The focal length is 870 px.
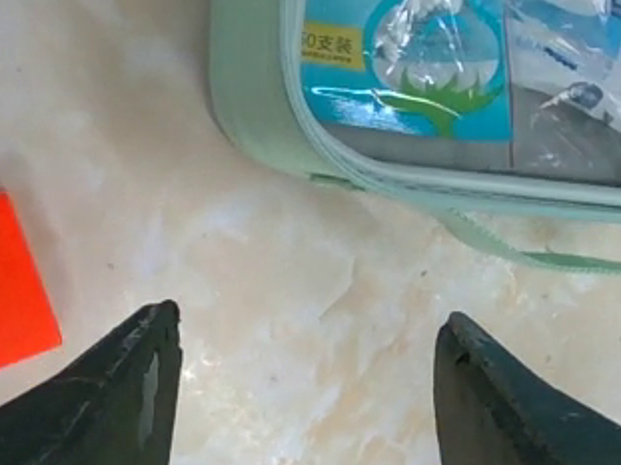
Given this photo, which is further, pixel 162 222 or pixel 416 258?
pixel 416 258

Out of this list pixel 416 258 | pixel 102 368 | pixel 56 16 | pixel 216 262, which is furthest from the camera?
pixel 416 258

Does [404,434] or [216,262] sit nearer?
[216,262]

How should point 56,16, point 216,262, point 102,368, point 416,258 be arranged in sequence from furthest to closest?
point 416,258 → point 216,262 → point 56,16 → point 102,368

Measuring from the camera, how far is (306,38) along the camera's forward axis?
0.277m

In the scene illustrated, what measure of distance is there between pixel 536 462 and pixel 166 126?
0.749 feet

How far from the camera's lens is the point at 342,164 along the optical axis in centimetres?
22.6

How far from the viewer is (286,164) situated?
0.908 feet

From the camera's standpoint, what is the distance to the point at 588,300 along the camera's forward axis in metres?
0.357

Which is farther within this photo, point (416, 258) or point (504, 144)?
point (416, 258)

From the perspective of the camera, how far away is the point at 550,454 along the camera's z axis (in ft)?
0.284

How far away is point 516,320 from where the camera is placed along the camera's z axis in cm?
34.7

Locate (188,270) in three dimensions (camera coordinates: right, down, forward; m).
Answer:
(-0.043, 0.013, 0.302)

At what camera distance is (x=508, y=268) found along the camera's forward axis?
0.343 meters

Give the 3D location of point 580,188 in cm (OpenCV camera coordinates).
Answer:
(7.9, -1.3, 25.5)

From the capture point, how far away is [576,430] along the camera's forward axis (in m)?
0.094

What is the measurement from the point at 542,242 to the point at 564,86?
6.6 centimetres

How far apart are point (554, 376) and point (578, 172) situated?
8.8cm

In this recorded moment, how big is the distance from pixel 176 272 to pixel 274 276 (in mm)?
36

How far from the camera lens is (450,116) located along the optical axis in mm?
298

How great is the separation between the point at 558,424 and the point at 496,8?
0.755ft

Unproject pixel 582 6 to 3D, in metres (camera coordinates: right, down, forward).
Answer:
(0.093, -0.077, 0.296)
